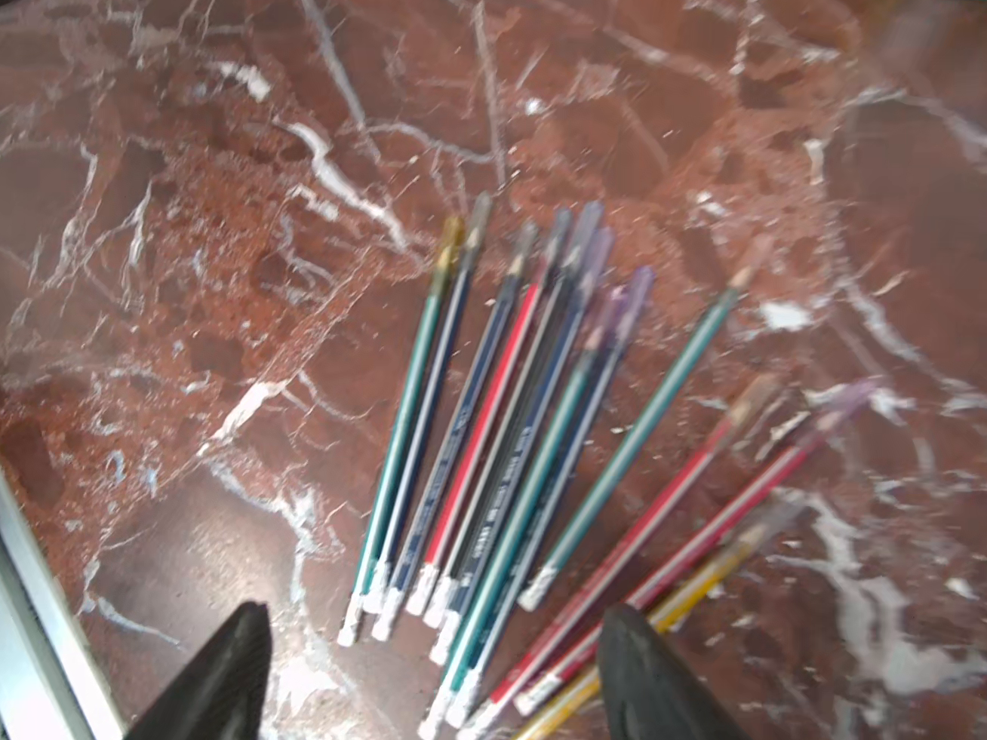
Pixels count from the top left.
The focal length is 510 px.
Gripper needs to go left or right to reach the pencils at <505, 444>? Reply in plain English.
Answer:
right
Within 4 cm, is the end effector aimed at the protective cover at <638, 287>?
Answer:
No
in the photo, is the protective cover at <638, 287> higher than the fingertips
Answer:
Yes.
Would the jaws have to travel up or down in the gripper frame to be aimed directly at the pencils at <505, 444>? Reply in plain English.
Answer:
Shift down.
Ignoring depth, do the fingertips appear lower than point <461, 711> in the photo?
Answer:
No.
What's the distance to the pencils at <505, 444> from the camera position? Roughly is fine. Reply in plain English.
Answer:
24 cm from the camera.
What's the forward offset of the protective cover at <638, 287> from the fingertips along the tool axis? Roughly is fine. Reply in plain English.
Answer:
Still 17 cm.
